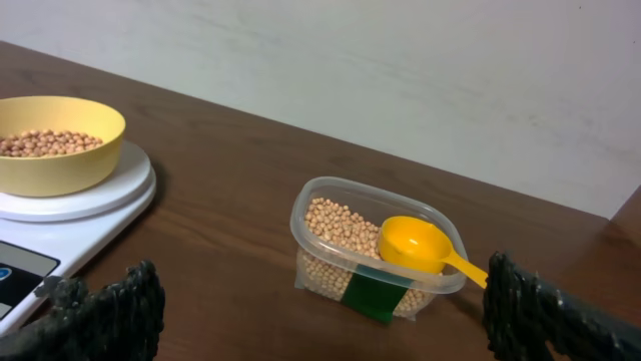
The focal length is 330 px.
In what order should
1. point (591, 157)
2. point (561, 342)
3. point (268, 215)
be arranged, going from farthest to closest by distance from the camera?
point (591, 157) > point (268, 215) > point (561, 342)

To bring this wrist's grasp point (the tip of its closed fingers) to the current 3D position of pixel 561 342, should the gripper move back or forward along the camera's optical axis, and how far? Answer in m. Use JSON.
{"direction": "back", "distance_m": 0.033}

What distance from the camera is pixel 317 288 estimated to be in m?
0.295

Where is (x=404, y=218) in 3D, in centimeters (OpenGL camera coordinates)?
(8.4, -3.8, -31.5)

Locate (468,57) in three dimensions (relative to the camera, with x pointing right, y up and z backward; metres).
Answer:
(0.259, 0.207, -0.554)

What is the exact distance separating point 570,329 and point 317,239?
205mm

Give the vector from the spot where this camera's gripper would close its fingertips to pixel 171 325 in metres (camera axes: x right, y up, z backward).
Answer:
(-0.111, -0.077, -0.152)

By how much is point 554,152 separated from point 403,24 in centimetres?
38.8

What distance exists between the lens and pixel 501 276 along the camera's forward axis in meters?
0.084

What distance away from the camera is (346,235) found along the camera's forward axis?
0.988ft

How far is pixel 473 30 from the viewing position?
534 mm

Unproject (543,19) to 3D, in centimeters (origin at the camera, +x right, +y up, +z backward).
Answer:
(36.6, 25.7, -52.1)

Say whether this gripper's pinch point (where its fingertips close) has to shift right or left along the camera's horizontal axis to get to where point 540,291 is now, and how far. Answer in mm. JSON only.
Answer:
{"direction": "right", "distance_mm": 50}

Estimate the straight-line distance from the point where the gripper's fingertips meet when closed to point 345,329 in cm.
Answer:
20.6

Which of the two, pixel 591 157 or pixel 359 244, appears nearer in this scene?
pixel 359 244

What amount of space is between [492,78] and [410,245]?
423 millimetres

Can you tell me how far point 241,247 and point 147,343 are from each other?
24.6 cm

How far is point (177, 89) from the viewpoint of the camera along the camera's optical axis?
0.621 meters

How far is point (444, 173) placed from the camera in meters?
0.640

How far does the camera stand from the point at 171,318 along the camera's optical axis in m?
0.252

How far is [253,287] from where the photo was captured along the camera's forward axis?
0.960 ft

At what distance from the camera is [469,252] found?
43.1cm

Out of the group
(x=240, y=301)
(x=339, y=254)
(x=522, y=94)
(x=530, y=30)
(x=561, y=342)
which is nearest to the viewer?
(x=561, y=342)

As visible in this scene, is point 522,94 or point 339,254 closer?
point 339,254

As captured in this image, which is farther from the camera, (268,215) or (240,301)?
(268,215)

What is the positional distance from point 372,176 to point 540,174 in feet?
1.243

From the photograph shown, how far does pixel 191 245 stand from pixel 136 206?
6.4 centimetres
